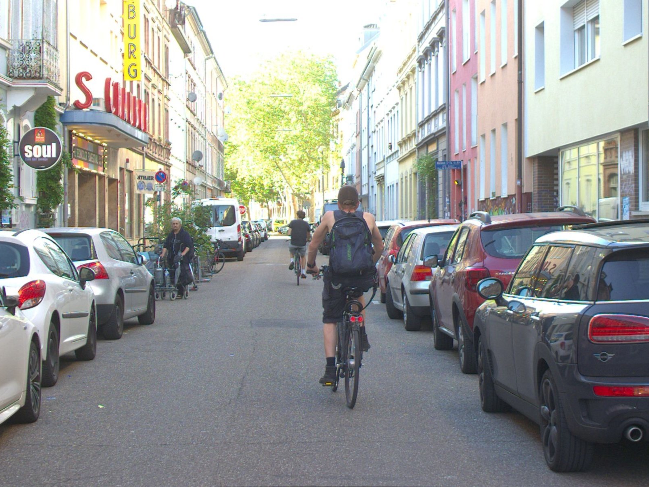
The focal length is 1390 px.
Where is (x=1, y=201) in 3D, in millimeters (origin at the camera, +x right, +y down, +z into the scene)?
(-6750, -868, 29000)

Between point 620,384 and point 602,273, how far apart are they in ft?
2.25

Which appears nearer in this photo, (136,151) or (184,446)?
(184,446)

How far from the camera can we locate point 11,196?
1136 inches

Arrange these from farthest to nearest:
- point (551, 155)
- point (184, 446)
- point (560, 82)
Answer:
point (551, 155) > point (560, 82) > point (184, 446)

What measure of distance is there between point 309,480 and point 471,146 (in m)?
38.7

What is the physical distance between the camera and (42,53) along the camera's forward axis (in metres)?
31.1

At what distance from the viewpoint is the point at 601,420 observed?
25.8 feet

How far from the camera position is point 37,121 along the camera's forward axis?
33.2 meters

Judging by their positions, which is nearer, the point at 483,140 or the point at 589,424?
the point at 589,424

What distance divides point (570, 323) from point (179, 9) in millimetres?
64220

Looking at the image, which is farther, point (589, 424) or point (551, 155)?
point (551, 155)

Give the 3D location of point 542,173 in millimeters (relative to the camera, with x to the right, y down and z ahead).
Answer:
(4958, -1571, 31569)

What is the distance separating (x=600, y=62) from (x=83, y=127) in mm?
17770

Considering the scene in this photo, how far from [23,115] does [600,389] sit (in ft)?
83.0

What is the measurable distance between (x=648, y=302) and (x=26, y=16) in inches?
1048

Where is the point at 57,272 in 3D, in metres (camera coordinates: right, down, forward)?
(-2.53, 0.27, 13.17)

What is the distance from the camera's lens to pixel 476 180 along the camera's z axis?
46335mm

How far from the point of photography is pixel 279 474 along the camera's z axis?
826 cm

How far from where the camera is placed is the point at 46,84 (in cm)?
3096

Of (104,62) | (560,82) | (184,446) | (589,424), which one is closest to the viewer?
(589,424)

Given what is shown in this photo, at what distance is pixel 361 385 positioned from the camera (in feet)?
36.8

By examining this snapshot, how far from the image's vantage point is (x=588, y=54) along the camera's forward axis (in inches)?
1083
